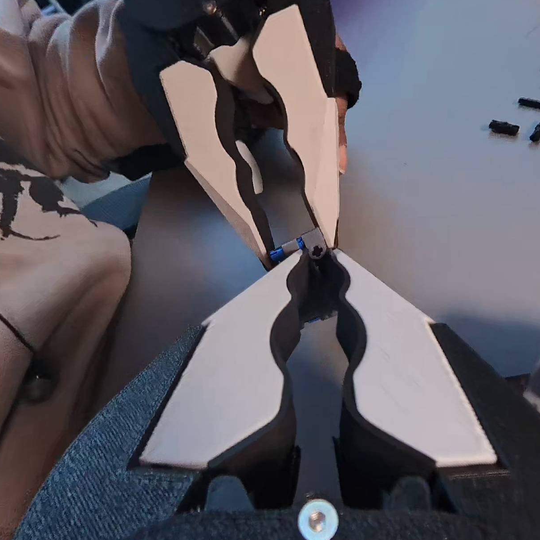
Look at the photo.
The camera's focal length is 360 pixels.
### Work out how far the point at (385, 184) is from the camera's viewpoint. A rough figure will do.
0.22 metres.

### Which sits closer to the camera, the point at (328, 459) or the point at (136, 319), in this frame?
The point at (328, 459).

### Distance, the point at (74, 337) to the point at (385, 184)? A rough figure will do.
0.21 metres.

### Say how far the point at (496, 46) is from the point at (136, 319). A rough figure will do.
0.31 metres.

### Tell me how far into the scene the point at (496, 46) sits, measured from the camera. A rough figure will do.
0.24 metres.

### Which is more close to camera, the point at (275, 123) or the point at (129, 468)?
The point at (129, 468).

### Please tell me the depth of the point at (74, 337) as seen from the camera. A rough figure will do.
0.23 metres.

